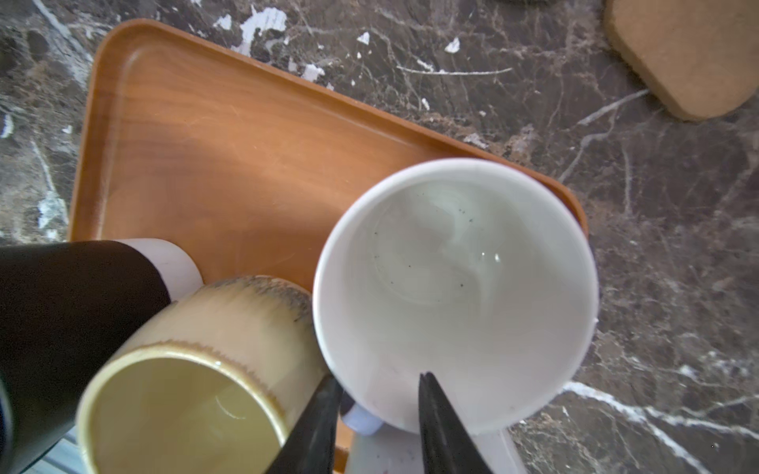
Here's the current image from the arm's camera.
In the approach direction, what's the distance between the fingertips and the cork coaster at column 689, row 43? 10.4 centimeters from the fingertips.
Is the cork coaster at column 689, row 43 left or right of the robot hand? Right, as far as I can tell.
